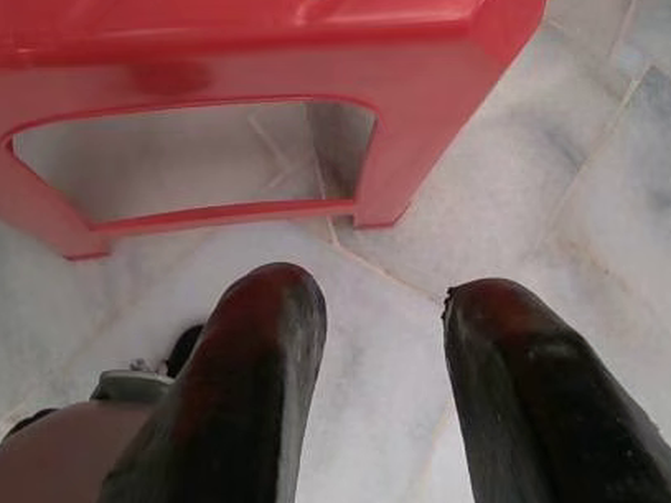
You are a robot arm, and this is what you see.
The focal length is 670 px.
Relative to the camera, the point at (559,144) sits at a depth of 27 in.
In the real scene, the point at (581,61) and the point at (121,243) are separated by 20 in, point to point.
In the depth comparison of the point at (442,48) and the point at (581,61), the closer one is the point at (442,48).
